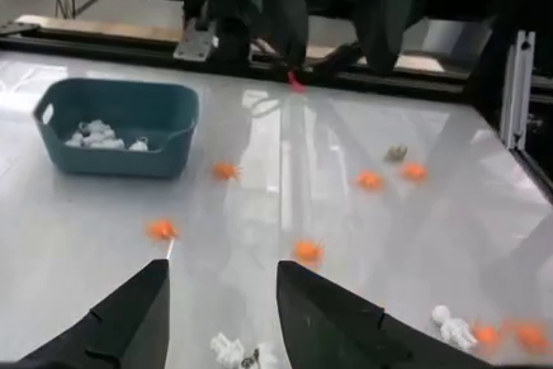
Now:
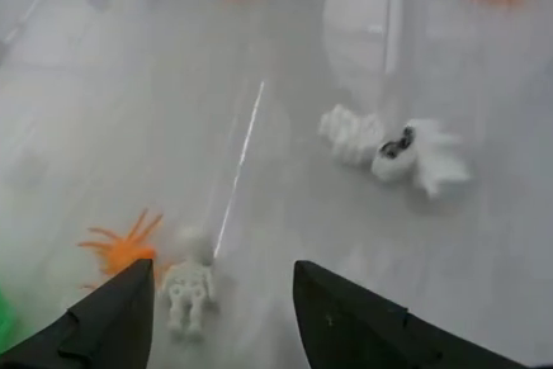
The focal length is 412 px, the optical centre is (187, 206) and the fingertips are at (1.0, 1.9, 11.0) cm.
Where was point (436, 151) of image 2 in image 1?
[268, 367]
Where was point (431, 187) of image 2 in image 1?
out of view
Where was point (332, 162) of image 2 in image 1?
[216, 367]
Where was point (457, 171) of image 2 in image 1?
out of view
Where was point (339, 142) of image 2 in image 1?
[220, 356]
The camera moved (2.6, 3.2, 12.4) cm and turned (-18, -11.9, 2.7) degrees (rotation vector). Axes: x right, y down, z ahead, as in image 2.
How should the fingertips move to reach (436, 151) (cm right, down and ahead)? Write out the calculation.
Match in image 1: (268, 367)
Lens distortion: small
Without the rotation = (268, 367) rotated by (18, 11.9, -2.7) degrees = (358, 229)
Shift in x = 358 - 436 = -78 px
Pixels from centre = 358 - 187 = 171 px
Depth = (focal length × move right - pixels from centre × move ahead) / shift = (412 × 2.6 - 171 × 12.4) / (-78) = (1071.2 - 2120.4) / (-78) = -1049.2 / (-78) = 13.5 cm
Right of the camera = (x - centre x) × depth / focal length = (436 - 187) × 13.5 / 412 = 8.2 cm
Down from the camera = (y - centre y) × depth / focal length = (151 - 206) × 13.5 / 412 = -1.8 cm
From the fingertips = (right, down, depth) - fingertips = (8.2, -1.8, 13.5) - (1.0, 1.9, 11.0) = (7.2, -3.7, 2.5) cm
Between the fingers? no
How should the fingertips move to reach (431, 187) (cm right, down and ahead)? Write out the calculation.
Match in image 1: out of view, so can't triangulate
Estimated depth ≈ 13.0 cm
Right of the camera = (x - centre x) × depth / focal length = (431 - 187) × 13.0 / 412 = 7.7 cm
Down from the camera = (y - centre y) × depth / focal length = (187 - 206) × 13.0 / 412 = -0.6 cm
From the fingertips = (right, down, depth) - fingertips = (7.7, -0.6, 13.0) - (1.0, 1.9, 11.0) = (6.7, -2.5, 2.0) cm
Between the fingers? no
